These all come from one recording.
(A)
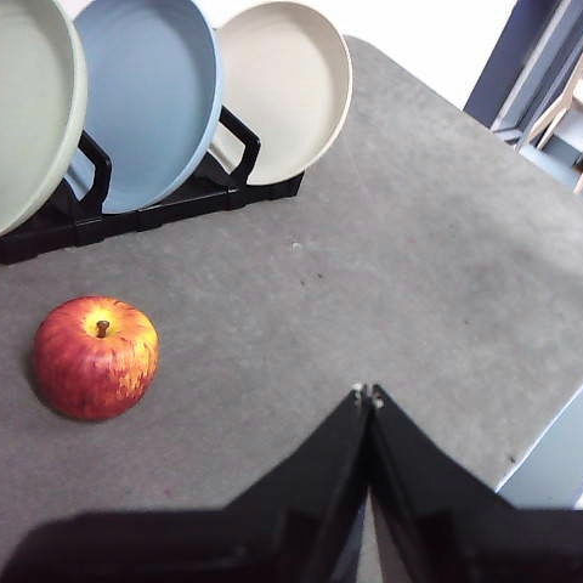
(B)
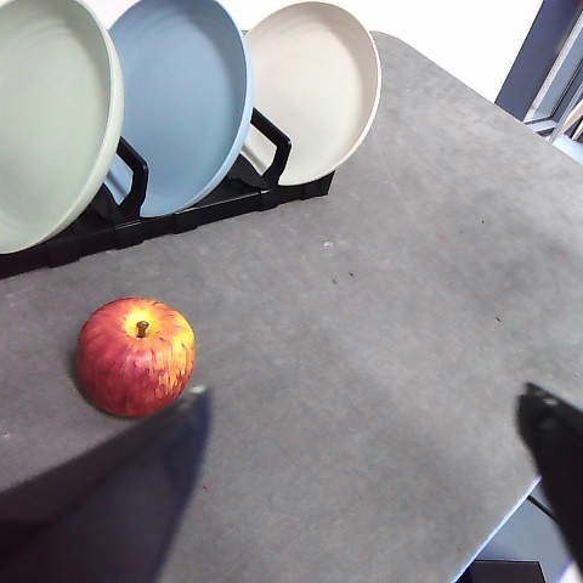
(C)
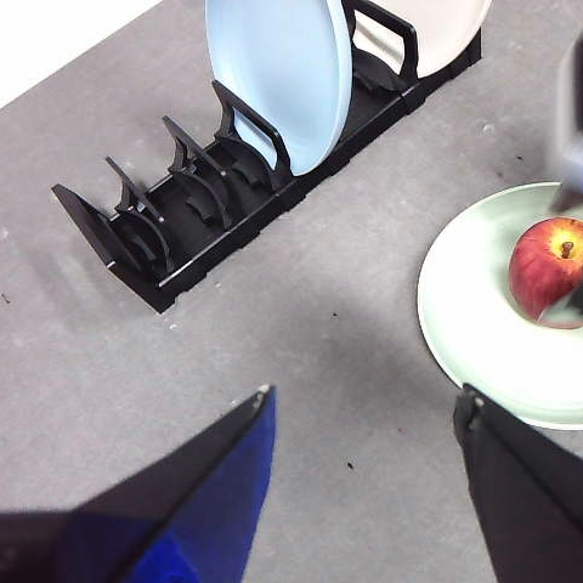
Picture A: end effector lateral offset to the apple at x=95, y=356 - Left 0.165 meters
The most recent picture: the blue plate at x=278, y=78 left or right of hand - Left
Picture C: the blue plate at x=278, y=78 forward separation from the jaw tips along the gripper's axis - 0.427 meters
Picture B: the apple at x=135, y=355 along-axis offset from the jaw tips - 0.197 meters
